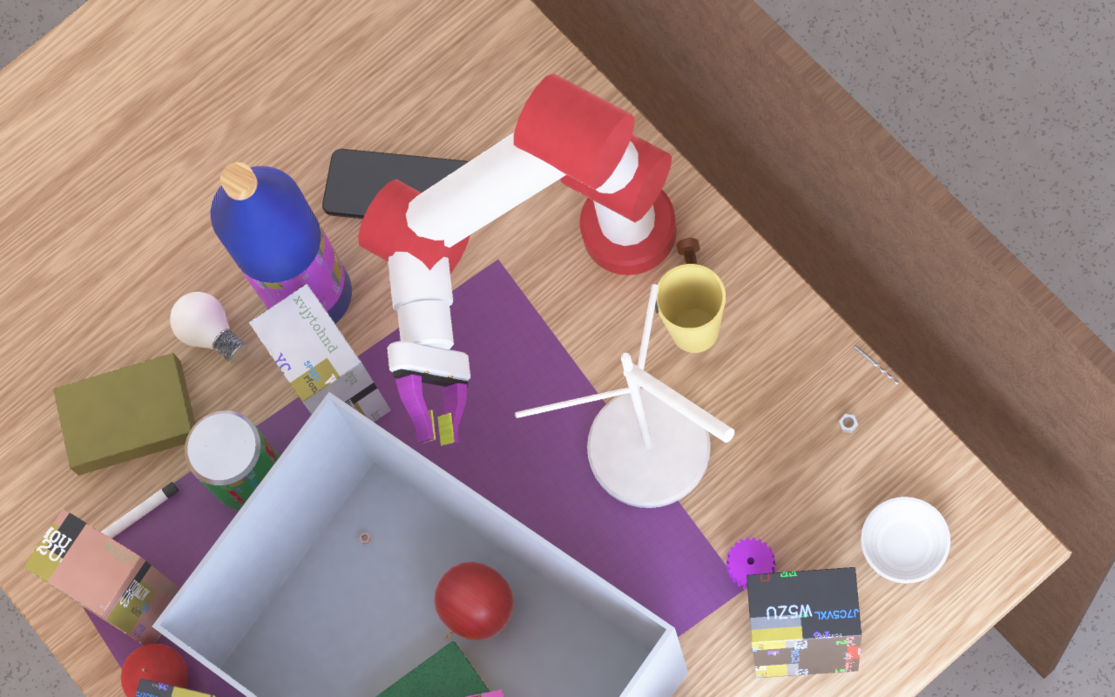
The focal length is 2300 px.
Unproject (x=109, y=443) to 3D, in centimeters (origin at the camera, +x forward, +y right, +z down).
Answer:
(228.2, -44.5, 9.4)

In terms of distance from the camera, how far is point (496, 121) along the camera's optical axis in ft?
7.803

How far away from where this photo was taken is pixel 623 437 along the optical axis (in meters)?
2.243

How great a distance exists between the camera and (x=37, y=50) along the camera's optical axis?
96.91 inches

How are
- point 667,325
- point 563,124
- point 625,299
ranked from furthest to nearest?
point 625,299, point 667,325, point 563,124

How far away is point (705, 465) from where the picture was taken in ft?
7.307

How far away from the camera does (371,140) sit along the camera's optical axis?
2.387 meters

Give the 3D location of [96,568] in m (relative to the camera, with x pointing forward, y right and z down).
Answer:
(2.098, -0.421, 0.201)

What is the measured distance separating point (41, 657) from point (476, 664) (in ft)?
4.013

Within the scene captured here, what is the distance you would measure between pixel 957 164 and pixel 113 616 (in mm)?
1634

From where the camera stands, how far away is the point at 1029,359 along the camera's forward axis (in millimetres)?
2131

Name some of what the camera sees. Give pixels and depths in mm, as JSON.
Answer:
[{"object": "gear", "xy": [747, 556], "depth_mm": 2184}, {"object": "marker", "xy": [140, 510], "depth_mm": 2275}]

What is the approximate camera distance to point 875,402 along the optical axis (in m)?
2.242

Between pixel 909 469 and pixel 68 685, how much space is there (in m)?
1.471

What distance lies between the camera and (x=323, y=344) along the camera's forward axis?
215.1 cm

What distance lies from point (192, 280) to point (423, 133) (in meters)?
0.283

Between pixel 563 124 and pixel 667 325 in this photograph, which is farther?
pixel 667 325

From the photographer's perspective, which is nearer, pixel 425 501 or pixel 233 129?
pixel 425 501
